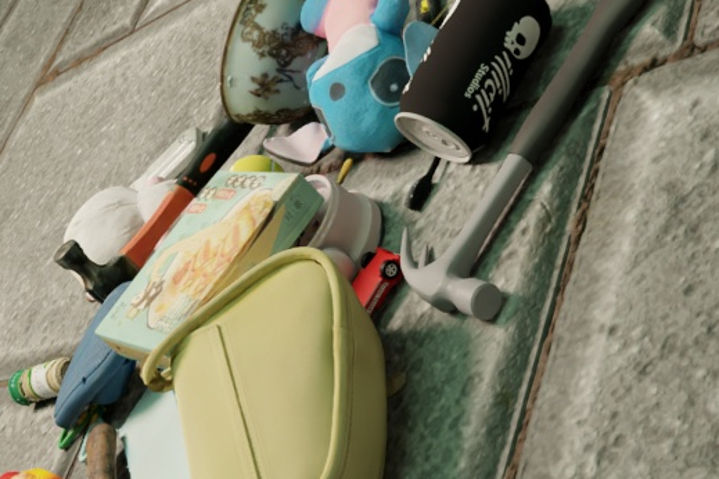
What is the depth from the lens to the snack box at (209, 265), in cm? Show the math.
Edges: (95, 333), (303, 175)
True size parallel to the image plane ≈ 22.6 cm
Apparent size = sqrt((303 - 95)^2 + (333 - 175)^2) = 261 px
Focal length ≈ 1270 px
Depth = focal length * true size / apparent size = 1270 * 22.6 / 261 = 110.0 cm
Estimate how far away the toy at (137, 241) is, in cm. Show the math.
Edges: (76, 276), (192, 186)
True size parallel to the image plane ≈ 16.3 cm
Apparent size = sqrt((192 - 76)^2 + (276 - 186)^2) = 147 px
Depth = focal length * true size / apparent size = 1270 * 16.3 / 147 = 140.8 cm
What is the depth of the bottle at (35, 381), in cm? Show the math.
Edges: (6, 385), (69, 363)
True size parallel to the image plane ≈ 7.5 cm
Apparent size = sqrt((69 - 6)^2 + (385 - 363)^2) = 67 px
Depth = focal length * true size / apparent size = 1270 * 7.5 / 67 = 142.2 cm
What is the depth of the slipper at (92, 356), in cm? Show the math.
Edges: (129, 282), (62, 428)
True size parallel to the image plane ≈ 16.1 cm
Apparent size = sqrt((129 - 62)^2 + (428 - 282)^2) = 161 px
Depth = focal length * true size / apparent size = 1270 * 16.1 / 161 = 127.0 cm
